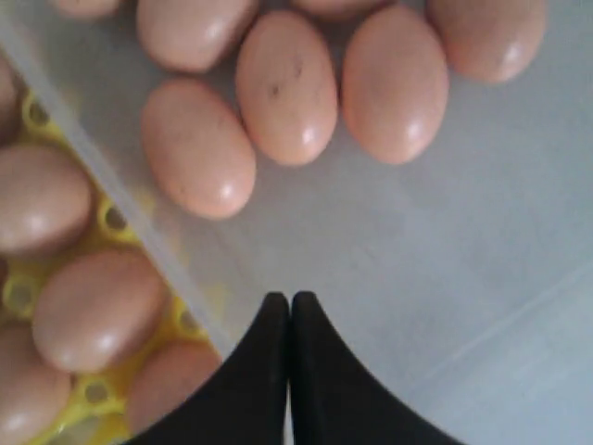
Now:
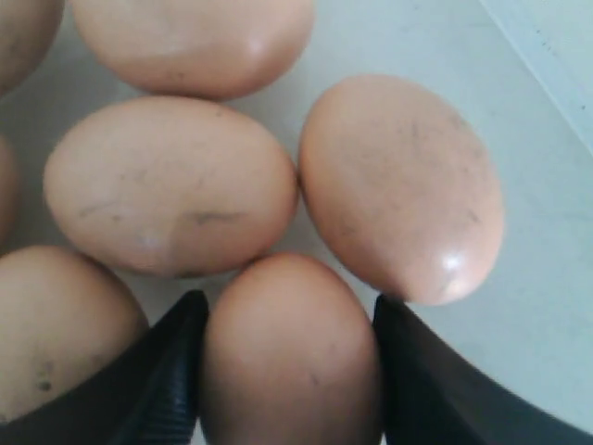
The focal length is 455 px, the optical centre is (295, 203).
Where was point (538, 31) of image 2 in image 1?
out of view
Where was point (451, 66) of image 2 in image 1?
out of view
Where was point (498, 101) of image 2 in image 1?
out of view
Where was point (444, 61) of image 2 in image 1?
out of view
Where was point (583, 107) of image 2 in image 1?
out of view
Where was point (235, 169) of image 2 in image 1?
out of view
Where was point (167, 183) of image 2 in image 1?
out of view
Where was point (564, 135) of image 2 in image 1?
out of view
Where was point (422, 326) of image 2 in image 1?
on the gripper
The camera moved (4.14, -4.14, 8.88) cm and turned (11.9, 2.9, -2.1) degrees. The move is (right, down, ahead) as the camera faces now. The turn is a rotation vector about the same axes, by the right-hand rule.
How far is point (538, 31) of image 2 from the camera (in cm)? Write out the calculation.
Same point in image 1: out of view, so can't triangulate
Estimated depth: about 14.6 cm
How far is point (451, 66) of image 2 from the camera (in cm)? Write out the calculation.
Same point in image 1: out of view, so can't triangulate
Estimated depth: about 14.4 cm
